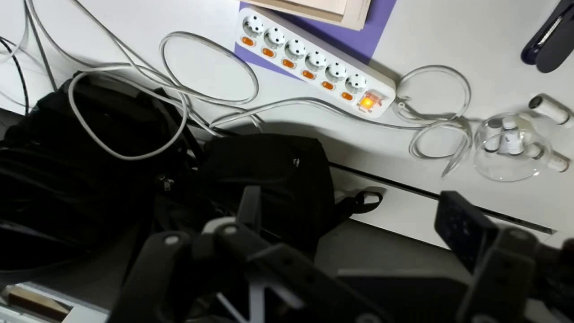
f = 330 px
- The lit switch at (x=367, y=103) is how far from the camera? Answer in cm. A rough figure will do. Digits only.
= 62
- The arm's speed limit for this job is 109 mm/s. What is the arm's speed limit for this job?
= The arm's speed limit for this job is 109 mm/s.
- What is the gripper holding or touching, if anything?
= The gripper does not appear to be holding anything.
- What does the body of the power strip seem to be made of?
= White plastic
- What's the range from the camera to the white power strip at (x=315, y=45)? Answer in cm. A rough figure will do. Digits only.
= 57
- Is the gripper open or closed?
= It looks open
